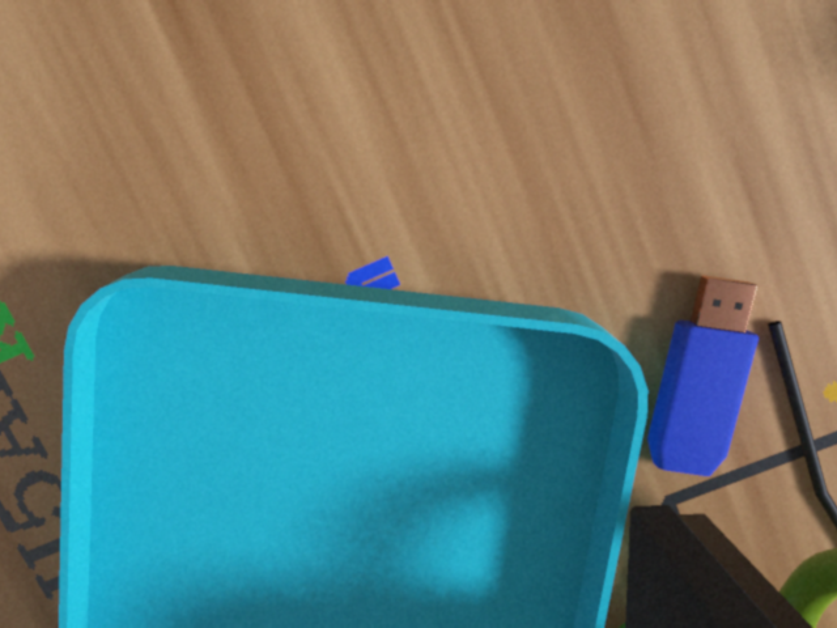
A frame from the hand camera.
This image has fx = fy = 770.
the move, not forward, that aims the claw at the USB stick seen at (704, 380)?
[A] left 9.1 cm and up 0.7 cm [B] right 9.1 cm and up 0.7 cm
B
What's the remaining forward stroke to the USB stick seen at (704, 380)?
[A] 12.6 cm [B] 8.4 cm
B
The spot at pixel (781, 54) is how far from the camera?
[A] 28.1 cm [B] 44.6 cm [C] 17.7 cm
C
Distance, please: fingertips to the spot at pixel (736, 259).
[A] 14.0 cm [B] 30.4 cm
A
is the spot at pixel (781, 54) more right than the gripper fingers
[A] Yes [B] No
A
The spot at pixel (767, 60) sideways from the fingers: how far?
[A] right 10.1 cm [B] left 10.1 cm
A
